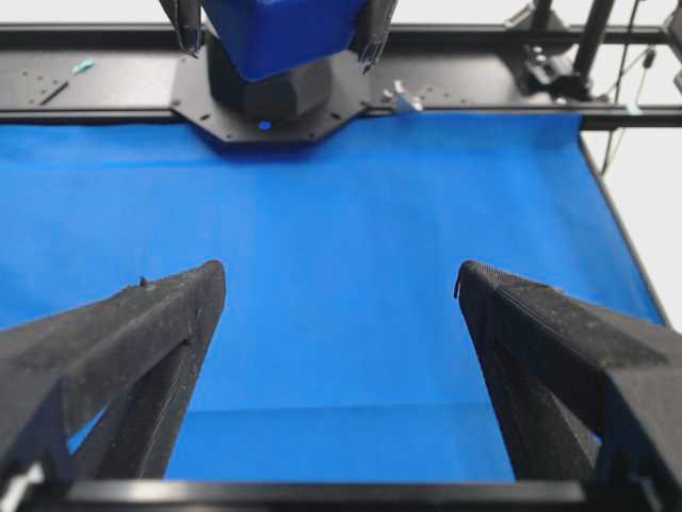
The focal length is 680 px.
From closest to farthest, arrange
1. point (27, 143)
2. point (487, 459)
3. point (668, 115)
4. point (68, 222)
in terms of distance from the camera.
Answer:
1. point (487, 459)
2. point (68, 222)
3. point (27, 143)
4. point (668, 115)

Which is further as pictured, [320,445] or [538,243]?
[538,243]

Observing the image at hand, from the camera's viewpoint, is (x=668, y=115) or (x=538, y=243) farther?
(x=668, y=115)

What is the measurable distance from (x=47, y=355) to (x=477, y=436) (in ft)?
1.357

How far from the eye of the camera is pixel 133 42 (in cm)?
78.5

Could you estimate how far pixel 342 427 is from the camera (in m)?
0.471

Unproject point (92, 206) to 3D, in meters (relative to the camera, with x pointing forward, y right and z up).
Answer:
(0.602, -0.211, 0.040)

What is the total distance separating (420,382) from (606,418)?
41.6 centimetres

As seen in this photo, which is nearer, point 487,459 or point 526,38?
point 487,459

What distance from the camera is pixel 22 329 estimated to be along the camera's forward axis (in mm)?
111

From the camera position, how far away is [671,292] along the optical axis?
1.847ft

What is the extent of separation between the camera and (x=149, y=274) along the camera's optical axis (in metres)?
0.553

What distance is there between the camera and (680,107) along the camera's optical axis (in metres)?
0.722

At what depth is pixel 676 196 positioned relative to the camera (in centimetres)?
64.5

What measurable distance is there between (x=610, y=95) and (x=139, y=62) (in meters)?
0.527

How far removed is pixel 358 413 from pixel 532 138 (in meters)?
0.359

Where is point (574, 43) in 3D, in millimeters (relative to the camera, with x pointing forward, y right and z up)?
(823, 299, 253)

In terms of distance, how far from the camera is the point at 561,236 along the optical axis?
60.2 cm

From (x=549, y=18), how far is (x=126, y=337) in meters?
0.820

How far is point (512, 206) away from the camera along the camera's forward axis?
2.049ft

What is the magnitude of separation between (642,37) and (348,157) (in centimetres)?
43.7

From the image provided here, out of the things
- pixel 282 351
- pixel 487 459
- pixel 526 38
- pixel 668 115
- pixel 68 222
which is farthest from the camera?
pixel 526 38

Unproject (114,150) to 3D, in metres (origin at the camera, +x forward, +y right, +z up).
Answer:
(0.648, -0.205, 0.096)
